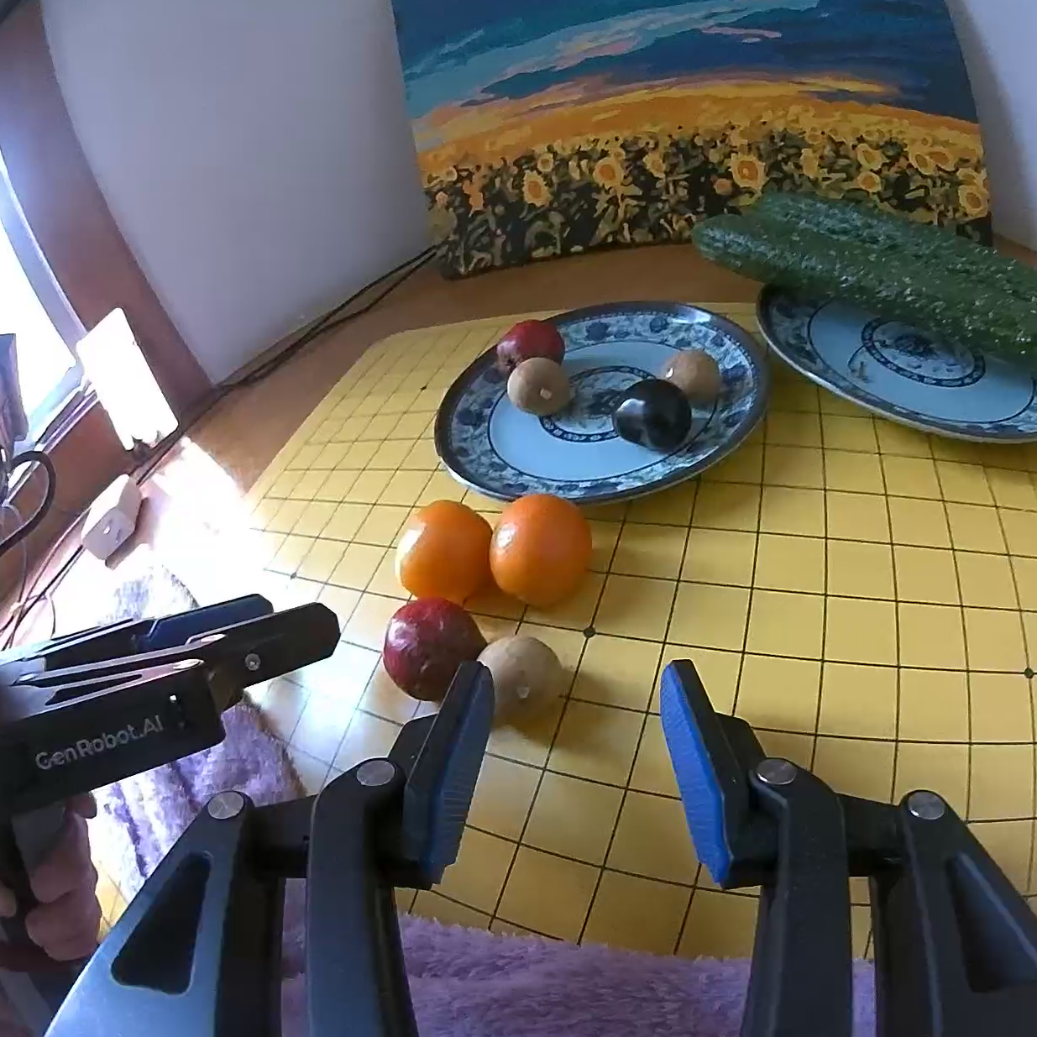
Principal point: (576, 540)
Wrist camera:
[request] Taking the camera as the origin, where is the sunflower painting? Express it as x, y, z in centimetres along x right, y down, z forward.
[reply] (0.1, -34.5, 31.0)
